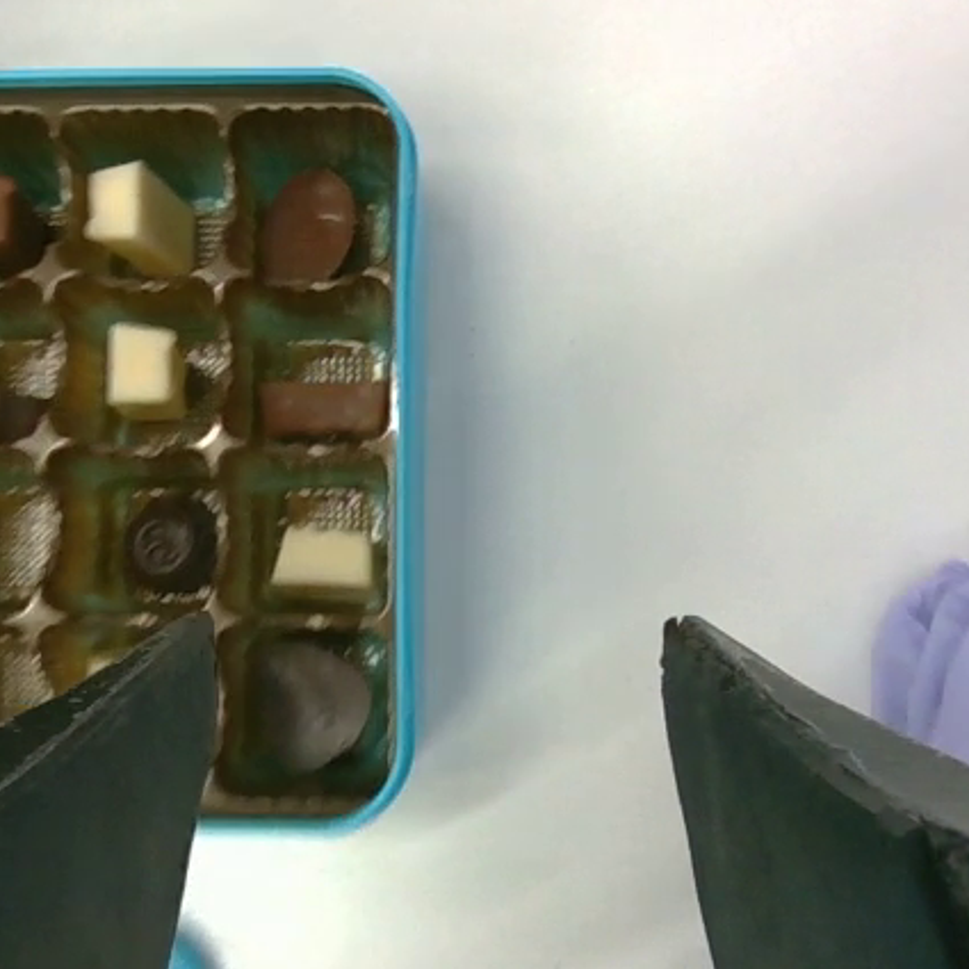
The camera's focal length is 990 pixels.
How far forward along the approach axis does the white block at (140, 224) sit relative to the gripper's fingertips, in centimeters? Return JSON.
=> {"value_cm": 14.2}
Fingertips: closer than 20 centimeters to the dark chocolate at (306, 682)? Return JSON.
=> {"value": true}
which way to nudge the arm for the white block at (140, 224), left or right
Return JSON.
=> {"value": "left"}
